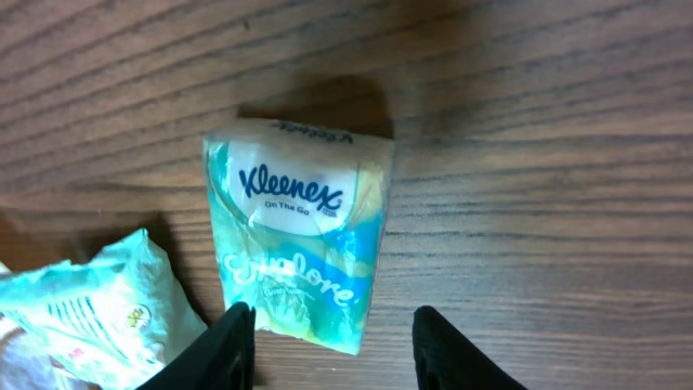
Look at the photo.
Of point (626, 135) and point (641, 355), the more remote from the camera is point (641, 355).
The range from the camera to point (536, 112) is 10.1 centimeters.
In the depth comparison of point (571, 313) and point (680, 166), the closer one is point (680, 166).
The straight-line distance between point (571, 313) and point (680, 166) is 6.5 centimeters.
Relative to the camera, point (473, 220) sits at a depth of 12.2 centimeters.
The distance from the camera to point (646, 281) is 12.3 centimeters.
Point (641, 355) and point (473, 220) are 9.6 centimeters apart.
